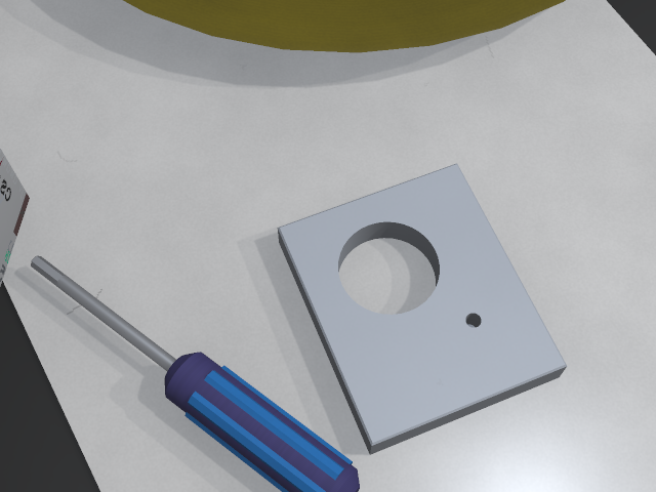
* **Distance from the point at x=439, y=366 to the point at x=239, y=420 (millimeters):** 52
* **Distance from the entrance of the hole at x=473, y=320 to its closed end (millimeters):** 8
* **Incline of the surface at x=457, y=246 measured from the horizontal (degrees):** 0
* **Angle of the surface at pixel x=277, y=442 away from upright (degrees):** 84
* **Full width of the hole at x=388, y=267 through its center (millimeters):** 27
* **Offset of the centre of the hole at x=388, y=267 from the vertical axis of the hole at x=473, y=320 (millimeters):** 26
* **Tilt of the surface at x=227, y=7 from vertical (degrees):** 71
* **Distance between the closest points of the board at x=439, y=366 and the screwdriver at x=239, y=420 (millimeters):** 6
